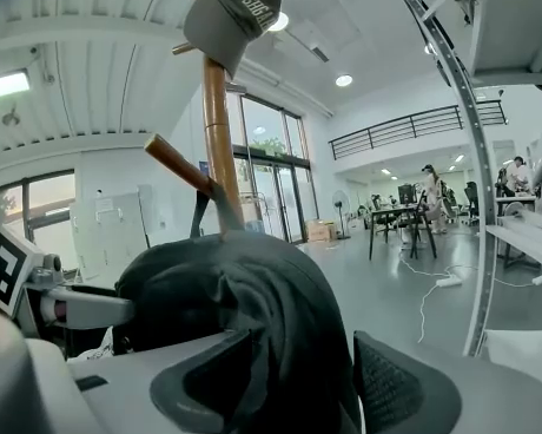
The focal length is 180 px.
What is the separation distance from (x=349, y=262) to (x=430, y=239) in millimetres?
1282

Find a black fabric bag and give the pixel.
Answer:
[235, 285]

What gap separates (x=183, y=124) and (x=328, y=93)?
448.9cm

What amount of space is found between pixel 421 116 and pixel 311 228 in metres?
4.76

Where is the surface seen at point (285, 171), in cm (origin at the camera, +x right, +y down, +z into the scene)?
(41.0, -132.8, 518.3)

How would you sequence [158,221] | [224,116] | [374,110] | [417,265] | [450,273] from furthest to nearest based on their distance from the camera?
[374,110]
[158,221]
[417,265]
[450,273]
[224,116]

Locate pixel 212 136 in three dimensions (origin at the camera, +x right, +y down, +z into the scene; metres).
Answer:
(-0.073, -0.100, 0.214)

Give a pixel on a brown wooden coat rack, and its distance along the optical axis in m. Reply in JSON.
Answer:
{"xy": [217, 132], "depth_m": 0.213}

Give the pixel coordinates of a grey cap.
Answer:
(232,8)

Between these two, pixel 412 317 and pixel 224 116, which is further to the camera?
pixel 412 317

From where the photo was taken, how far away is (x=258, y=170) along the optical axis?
455.3cm

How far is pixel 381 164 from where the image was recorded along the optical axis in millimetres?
4939

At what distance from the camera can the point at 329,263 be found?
2812mm

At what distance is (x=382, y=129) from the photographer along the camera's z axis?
471.2 cm

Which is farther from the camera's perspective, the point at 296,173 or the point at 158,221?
the point at 296,173

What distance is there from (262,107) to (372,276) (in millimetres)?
5163

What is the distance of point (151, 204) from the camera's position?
7.616ft

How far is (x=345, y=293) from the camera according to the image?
1.66 meters

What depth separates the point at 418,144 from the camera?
399.4 cm

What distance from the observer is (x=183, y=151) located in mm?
3093
